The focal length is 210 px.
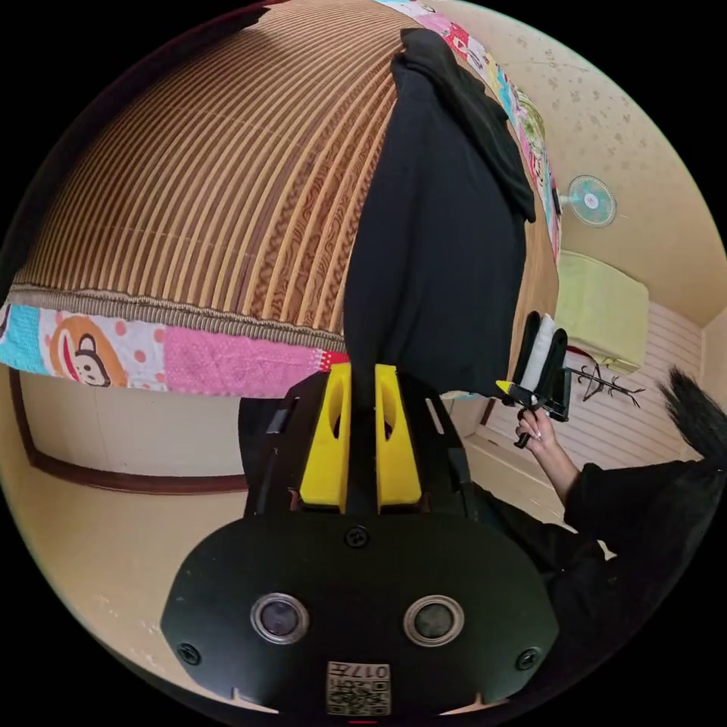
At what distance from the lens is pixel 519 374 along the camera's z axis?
0.706 m

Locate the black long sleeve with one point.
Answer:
(441, 250)

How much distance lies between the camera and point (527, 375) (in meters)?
0.686

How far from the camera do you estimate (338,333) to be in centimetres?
25.9

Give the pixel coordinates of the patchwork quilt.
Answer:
(189, 355)
